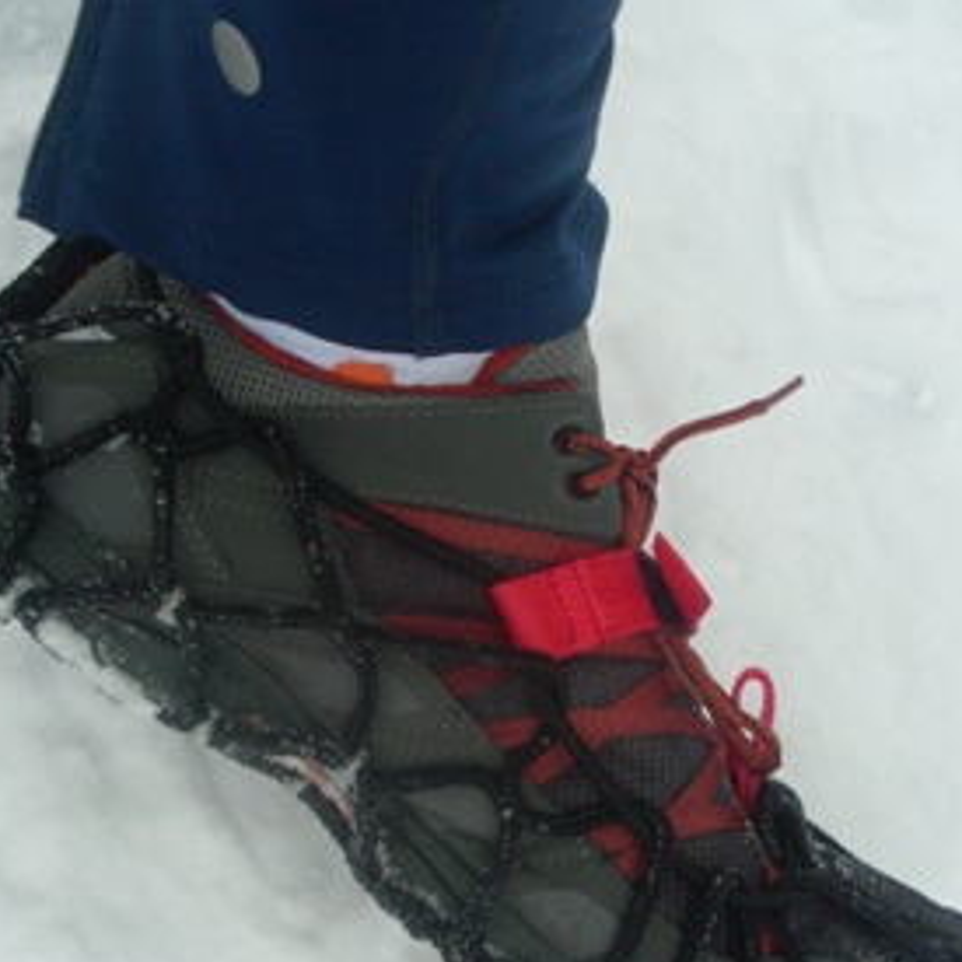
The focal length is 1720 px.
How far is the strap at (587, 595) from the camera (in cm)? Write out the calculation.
Edge pixels: (509, 638), (698, 578)
Actual size ≈ 4.8 cm
Apparent size = √((698 − 509)² + (638 − 578)²) = 198 px
Depth = focal length × actual size ÷ apparent size = 1720 × 4.8 ÷ 198 = 41.7 cm
